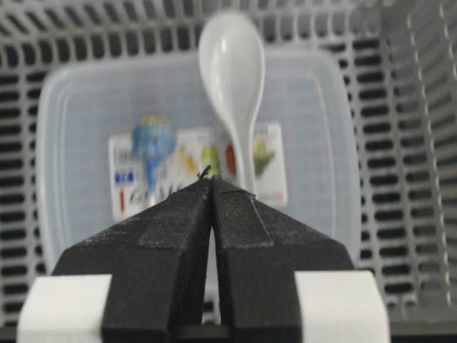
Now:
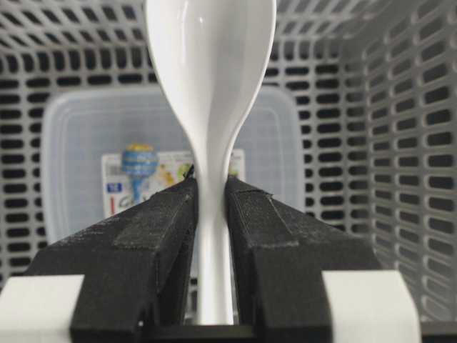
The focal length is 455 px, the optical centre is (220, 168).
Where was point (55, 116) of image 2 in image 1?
[54, 94]
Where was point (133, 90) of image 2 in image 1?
[145, 60]
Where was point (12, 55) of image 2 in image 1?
[11, 45]
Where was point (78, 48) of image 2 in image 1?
[84, 34]
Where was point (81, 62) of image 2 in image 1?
[88, 50]
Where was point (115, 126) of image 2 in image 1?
[124, 104]
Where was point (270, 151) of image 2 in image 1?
[313, 126]
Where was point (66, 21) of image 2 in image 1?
out of view
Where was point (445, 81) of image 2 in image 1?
out of view
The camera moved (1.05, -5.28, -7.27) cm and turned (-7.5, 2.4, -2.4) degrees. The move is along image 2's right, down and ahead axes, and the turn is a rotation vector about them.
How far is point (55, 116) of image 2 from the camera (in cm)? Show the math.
Match in image 1: (54, 94)
Lens distortion: small
Without the rotation = (54, 94) rotated by (7.5, -2.4, 2.4) degrees = (31, 22)
Shift in y = 22 - 116 = -94 px
Pixels from centre = 22 - 168 = -146 px
Depth = (focal length * move down - pixels from centre * move ahead) / shift = (455 * (-5.28) - (-146) * (-7.27)) / (-94) = (-2402.4 - 1061.42) / (-94) = -3463.82 / (-94) = 36.8 cm
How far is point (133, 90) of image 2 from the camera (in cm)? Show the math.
Match in image 1: (145, 60)
Lens distortion: small
Without the rotation = (145, 60) rotated by (7.5, -2.4, 2.4) degrees = (128, -10)
Shift in y = -10 - 90 = -100 px
Pixels from centre = -10 - 168 = -178 px
Depth = (focal length * move down - pixels from centre * move ahead) / shift = (455 * (-5.28) - (-178) * (-7.27)) / (-100) = (-2402.4 - 1294.06) / (-100) = -3696.46 / (-100) = 37.0 cm
